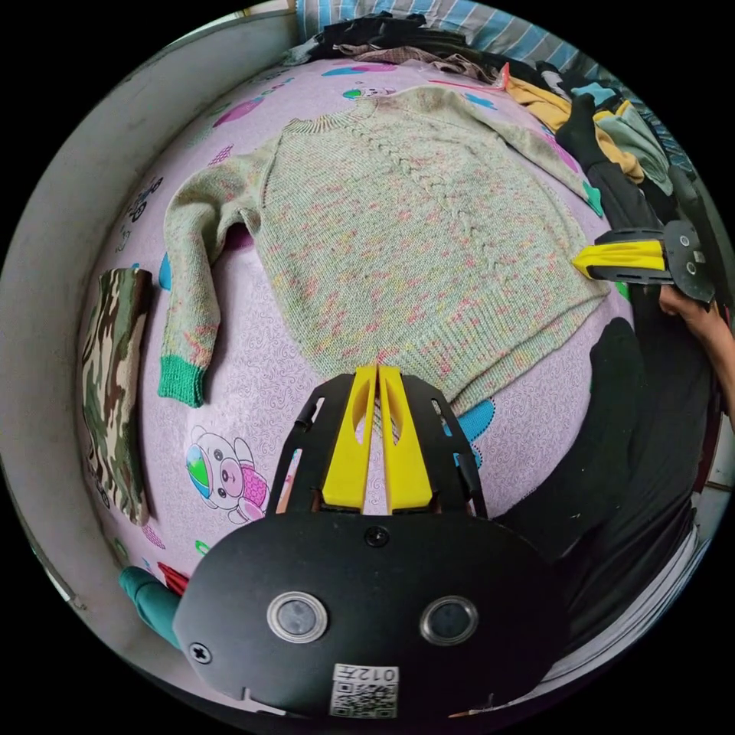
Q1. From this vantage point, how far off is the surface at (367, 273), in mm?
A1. 191 millimetres

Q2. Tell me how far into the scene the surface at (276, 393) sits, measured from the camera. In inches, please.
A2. 7.8 inches

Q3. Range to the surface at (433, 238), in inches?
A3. 7.4 inches

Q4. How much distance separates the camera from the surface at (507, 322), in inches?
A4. 7.4 inches

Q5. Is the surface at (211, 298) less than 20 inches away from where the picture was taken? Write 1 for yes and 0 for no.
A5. 1

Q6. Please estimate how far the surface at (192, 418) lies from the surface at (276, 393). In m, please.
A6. 0.127 metres

